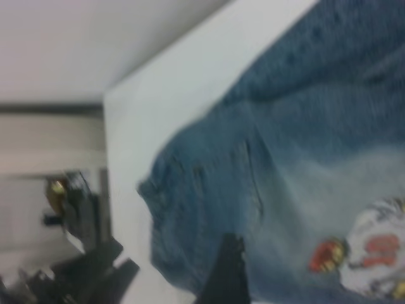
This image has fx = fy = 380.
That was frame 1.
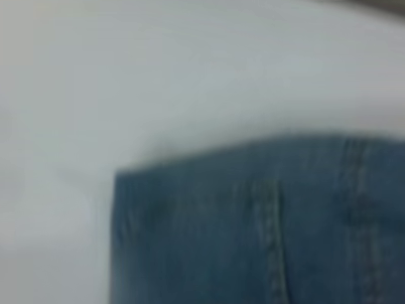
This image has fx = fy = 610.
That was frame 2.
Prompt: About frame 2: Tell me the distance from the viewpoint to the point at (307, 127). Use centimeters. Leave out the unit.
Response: 40.3

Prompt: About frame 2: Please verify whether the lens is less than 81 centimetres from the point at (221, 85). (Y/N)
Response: Y

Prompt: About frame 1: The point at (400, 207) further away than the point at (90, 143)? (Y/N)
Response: N

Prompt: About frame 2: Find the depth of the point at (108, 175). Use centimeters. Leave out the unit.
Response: 44.5

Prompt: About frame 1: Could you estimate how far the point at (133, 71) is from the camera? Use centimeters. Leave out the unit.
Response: 68.4

